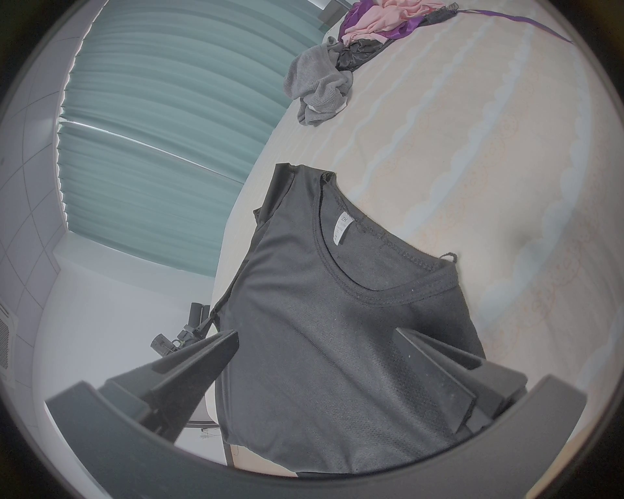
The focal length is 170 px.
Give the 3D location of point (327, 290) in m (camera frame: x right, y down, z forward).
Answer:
(0.016, 0.040, 0.162)

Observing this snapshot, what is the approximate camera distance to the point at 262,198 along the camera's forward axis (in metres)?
0.492

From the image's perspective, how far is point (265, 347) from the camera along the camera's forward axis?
22.7cm

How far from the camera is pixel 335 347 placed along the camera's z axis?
131 mm

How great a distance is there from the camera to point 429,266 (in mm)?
94

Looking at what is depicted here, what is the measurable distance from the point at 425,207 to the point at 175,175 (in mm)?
1935

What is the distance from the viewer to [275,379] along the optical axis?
18.4cm

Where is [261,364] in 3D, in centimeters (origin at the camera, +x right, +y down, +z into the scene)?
(-7.8, 17.7, 22.4)

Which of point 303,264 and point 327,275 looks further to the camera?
point 303,264

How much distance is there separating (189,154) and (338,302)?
1.775m

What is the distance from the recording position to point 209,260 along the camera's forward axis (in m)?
2.180

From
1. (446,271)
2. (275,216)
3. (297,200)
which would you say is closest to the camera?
(446,271)

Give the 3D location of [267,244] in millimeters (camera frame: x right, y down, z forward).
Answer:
(-82, -11, 311)

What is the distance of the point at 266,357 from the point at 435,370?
23.3cm

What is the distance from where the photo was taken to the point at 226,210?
5.581 feet

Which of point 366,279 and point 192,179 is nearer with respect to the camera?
point 366,279

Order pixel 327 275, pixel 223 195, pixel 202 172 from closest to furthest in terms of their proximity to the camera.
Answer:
pixel 327 275 → pixel 202 172 → pixel 223 195

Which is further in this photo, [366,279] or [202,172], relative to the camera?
[202,172]

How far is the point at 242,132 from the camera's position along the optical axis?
3.937 ft

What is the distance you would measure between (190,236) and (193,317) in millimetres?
1079

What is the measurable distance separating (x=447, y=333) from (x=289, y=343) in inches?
6.54

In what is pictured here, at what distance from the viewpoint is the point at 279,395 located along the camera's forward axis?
0.549 ft

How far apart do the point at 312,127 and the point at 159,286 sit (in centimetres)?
265.9
